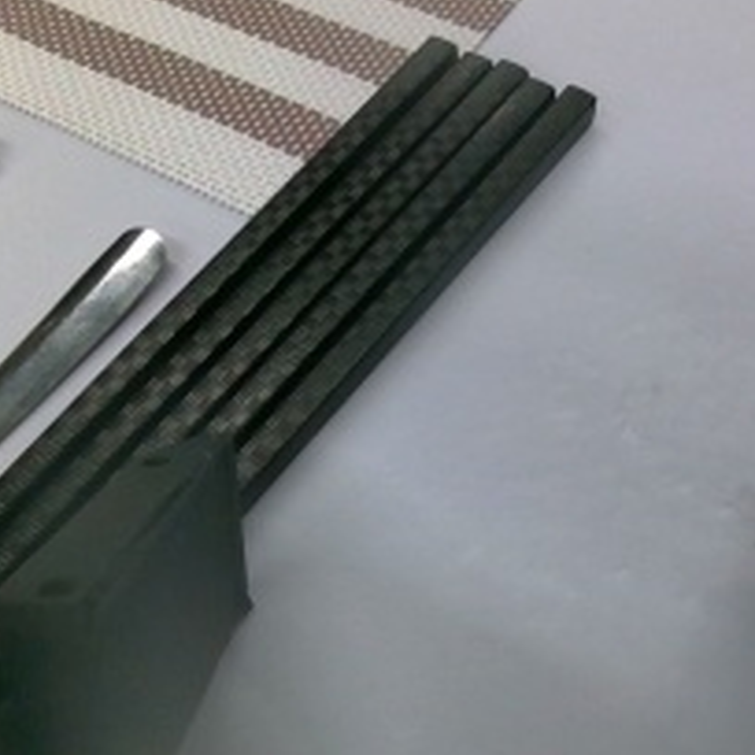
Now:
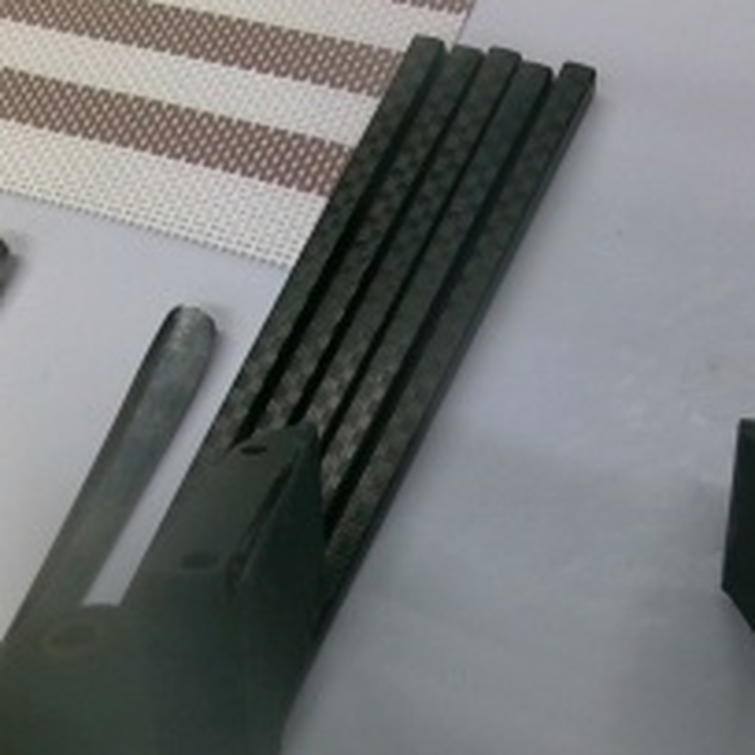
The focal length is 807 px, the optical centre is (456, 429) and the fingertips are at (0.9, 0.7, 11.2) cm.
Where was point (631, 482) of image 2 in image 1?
[549, 484]
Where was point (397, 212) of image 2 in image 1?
[373, 184]
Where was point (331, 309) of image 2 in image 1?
[282, 257]
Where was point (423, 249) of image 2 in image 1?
[389, 221]
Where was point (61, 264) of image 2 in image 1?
[33, 173]
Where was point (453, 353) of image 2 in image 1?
[391, 324]
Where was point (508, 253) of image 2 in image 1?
[474, 242]
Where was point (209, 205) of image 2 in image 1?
[193, 149]
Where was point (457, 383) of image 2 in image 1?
[393, 353]
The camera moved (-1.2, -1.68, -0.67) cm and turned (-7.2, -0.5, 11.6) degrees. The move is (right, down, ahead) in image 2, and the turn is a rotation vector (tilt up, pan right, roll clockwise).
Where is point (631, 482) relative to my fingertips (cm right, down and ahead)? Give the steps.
In image 1: (549, 484)
Lens distortion: small
Without the rotation = (549, 484) rotated by (7.2, 0.5, -11.6) degrees = (555, 363)
Shift in y = 363 - 482 = -119 px
Pixels from centre = 363 - 429 = -66 px
Depth = (focal length × move down - pixels from centre × move ahead) / shift = (807 × (-1.68) - (-66) × (-0.67)) / (-119) = (-1355.76 - 44.22) / (-119) = -1399.98 / (-119) = 11.8 cm
Right of the camera = (x - centre x) × depth / focal length = (631 - 456) × 11.8 / 807 = 2.6 cm
Down from the camera = (y - centre y) × depth / focal length = (482 - 429) × 11.8 / 807 = 0.8 cm
From the fingertips = (right, down, depth) - fingertips = (2.6, 0.8, 11.8) - (0.9, 0.7, 11.2) = (1.7, 0.1, 0.6) cm
Between the fingers? yes
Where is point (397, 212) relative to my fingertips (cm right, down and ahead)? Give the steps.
In image 1: (373, 184)
Lens distortion: small
Without the rotation = (373, 184) rotated by (7.2, 0.5, -11.6) degrees = (316, 92)
Shift in y = 92 - 212 = -120 px
Pixels from centre = 92 - 429 = -337 px
Depth = (focal length × move down - pixels from centre × move ahead) / shift = (807 × (-1.68) - (-337) × (-0.67)) / (-120) = (-1355.76 - 225.79) / (-120) = -1581.55 / (-120) = 13.2 cm
Right of the camera = (x - centre x) × depth / focal length = (397 - 456) × 13.2 / 807 = -1.0 cm
Down from the camera = (y - centre y) × depth / focal length = (212 - 429) × 13.2 / 807 = -3.5 cm
From the fingertips = (right, down, depth) - fingertips = (-1.0, -3.5, 13.2) - (0.9, 0.7, 11.2) = (-1.9, -4.2, 2.0) cm
Between the fingers? no
